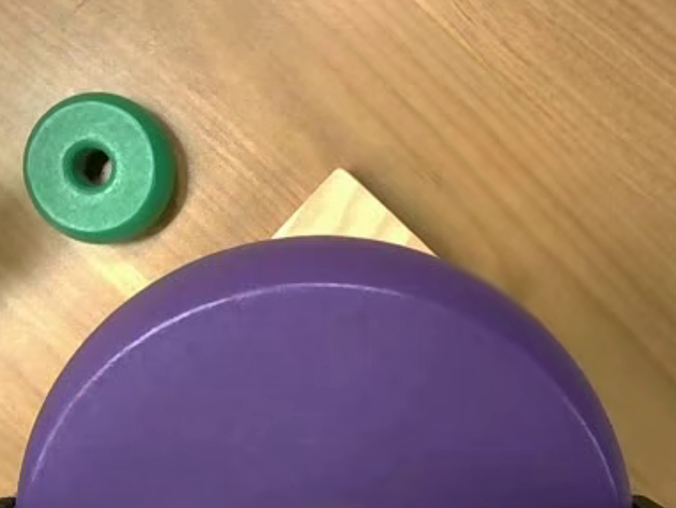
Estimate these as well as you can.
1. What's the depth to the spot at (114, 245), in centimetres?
28.1 centimetres.
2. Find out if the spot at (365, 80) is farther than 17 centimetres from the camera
Yes.
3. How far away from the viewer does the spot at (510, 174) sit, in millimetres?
280 millimetres.
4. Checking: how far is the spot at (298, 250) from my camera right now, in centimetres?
7.8 centimetres.
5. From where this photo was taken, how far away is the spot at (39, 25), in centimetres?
27.8 centimetres.
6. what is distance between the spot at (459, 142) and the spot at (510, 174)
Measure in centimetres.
2.4 centimetres.
